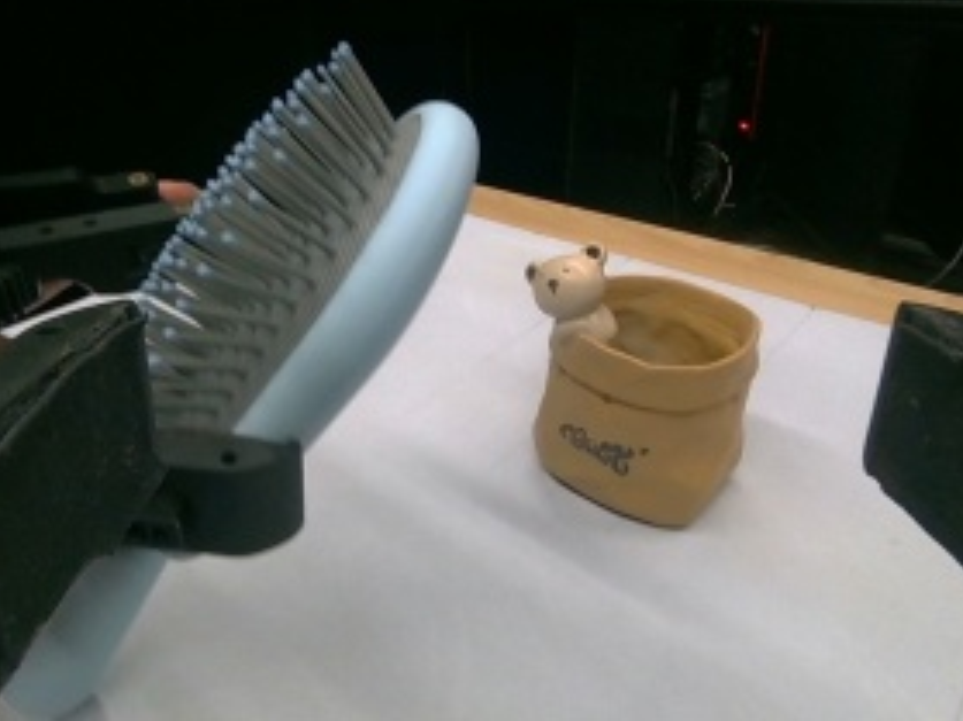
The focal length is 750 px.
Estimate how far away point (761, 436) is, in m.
0.340
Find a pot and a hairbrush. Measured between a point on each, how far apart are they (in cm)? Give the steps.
Pot: pixel (647, 394), depth ~ 26.6 cm
Hairbrush: pixel (322, 263), depth ~ 13.3 cm
Difference across the image ~ 10.1 cm
Depth difference = 26.6 - 13.3 = 13.3 cm
Straight-line distance = sqrt(difference across the image**2 + depth difference**2) = sqrt(10.1**2 + 13.3**2) = 16.7 cm
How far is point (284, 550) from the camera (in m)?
0.299
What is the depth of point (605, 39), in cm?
144.7
